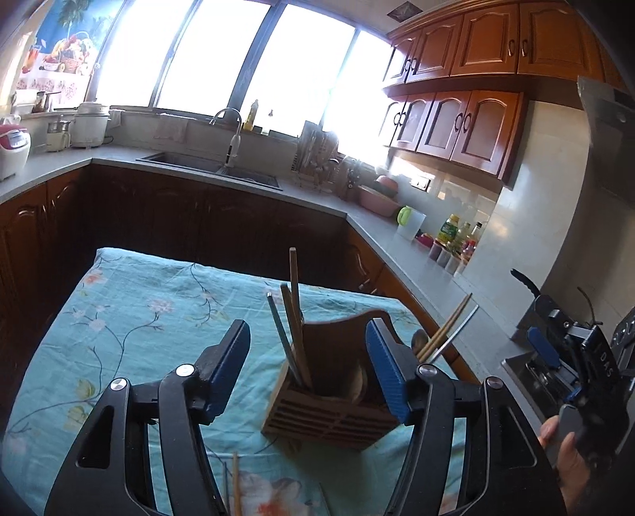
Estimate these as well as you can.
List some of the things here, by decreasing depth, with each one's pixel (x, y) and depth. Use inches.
yellow dish soap bottle: [248, 126], 54.7 in
silver faucet: [232, 154], 52.7 in
black double sink: [197, 164], 50.6 in
wooden utensil holder: [332, 349], 9.3 in
wooden chopstick: [436, 340], 8.9 in

